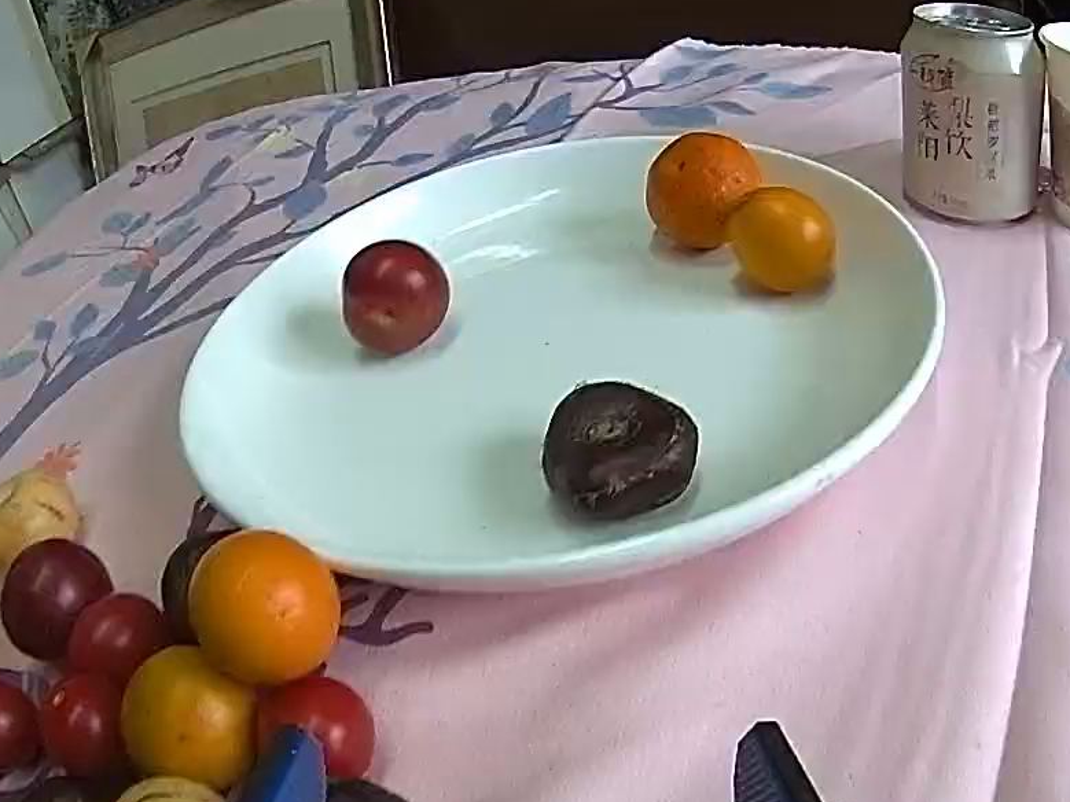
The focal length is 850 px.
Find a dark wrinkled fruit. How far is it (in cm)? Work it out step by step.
Location: (618, 448)
Opposite edges: (545, 444), (696, 465)
Size in the image = sqrt((696 - 545)**2 + (465 - 444)**2) = 152 px
True size ~ 4.1 cm
Distance = focal length * true size / size in the image = 850 * 4.1 / 152 = 22.9 cm
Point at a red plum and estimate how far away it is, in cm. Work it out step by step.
Location: (394, 297)
Opposite edges: (396, 241), (396, 356)
Size in the image = 356 - 241 = 115 px
True size ~ 4.2 cm
Distance = focal length * true size / size in the image = 850 * 4.2 / 115 = 31.0 cm
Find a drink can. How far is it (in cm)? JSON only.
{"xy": [971, 111], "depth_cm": 27.8}
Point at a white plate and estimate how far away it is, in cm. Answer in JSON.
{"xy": [529, 359], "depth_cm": 29.2}
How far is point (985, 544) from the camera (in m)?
0.20
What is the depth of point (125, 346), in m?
0.38
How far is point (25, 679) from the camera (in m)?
0.24
